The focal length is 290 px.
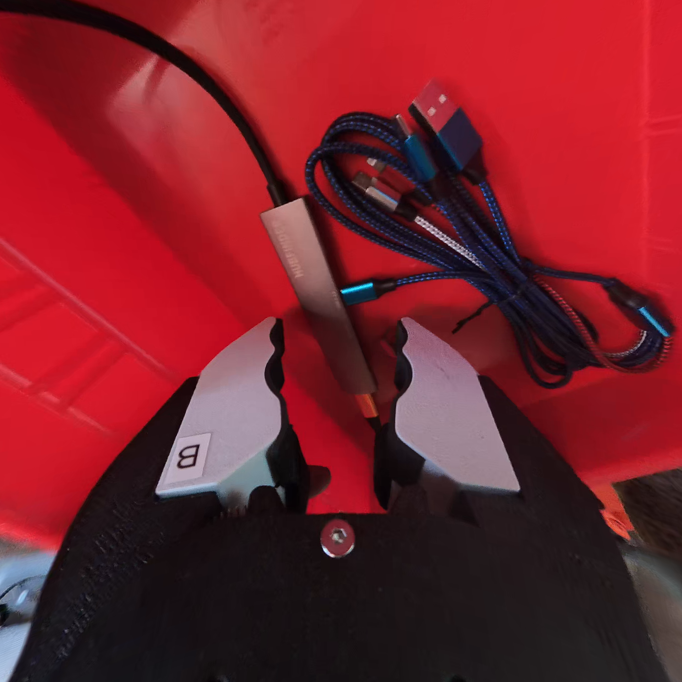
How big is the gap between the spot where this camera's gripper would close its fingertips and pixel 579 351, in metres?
0.124

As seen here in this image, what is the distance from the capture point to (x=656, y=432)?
0.145 metres

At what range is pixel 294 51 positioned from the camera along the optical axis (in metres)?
0.093

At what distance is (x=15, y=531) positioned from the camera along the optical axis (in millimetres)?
68

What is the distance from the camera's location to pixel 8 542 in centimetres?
31.2

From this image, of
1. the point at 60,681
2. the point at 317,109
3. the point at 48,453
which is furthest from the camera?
the point at 317,109

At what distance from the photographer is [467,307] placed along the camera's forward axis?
14.7cm

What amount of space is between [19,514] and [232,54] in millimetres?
144

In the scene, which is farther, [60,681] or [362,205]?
[362,205]

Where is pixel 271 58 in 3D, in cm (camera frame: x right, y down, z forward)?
(-2.3, -9.3, 9.4)

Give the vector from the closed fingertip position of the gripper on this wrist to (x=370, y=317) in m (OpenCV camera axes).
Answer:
(0.016, -0.003, 0.007)

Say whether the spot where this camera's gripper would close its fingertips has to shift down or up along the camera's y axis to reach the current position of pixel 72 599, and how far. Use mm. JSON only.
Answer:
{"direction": "down", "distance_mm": 51}

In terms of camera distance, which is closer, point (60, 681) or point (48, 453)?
point (60, 681)

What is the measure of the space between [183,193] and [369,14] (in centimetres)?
8.9

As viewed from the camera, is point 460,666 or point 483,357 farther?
point 483,357

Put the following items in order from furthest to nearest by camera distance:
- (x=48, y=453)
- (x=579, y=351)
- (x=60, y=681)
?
(x=579, y=351)
(x=48, y=453)
(x=60, y=681)

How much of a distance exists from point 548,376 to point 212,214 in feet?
0.666

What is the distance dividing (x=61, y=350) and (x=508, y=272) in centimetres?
16.7

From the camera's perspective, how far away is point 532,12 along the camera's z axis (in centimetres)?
8.7

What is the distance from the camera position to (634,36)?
0.089 metres

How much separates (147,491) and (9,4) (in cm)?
13.2

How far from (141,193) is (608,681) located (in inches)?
6.94

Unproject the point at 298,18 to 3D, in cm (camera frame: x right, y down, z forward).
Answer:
(-1.3, -10.0, 8.9)

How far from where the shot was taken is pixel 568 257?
0.424 ft

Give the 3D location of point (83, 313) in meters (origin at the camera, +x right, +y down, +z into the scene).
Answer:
(-0.085, -0.009, 0.094)

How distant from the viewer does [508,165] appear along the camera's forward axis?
4.31 inches

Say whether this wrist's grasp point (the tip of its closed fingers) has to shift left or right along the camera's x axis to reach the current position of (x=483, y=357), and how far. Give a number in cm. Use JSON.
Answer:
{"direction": "right", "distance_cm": 8.4}
